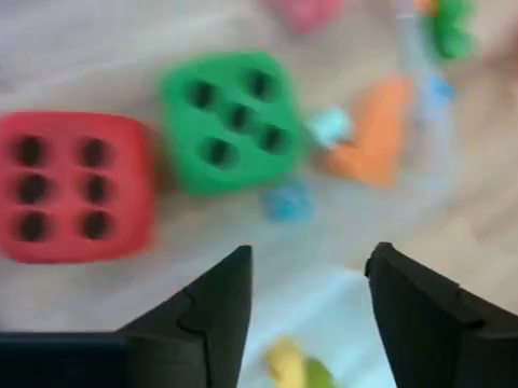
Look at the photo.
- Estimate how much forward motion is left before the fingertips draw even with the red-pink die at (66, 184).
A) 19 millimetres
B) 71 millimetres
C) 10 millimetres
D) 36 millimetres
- B
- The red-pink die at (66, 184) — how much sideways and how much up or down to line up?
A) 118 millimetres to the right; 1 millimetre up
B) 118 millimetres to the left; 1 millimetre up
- B
